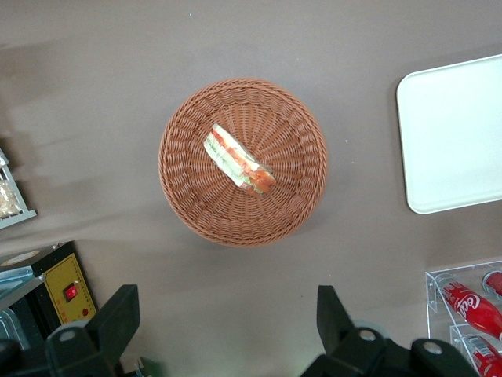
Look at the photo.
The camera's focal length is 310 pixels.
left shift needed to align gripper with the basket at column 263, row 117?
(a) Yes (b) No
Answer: b
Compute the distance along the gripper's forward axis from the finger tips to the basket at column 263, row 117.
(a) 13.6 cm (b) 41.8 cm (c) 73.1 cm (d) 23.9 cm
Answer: b
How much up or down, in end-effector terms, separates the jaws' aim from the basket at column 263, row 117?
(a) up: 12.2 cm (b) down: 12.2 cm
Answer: a
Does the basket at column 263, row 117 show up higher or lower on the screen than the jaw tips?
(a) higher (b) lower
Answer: a
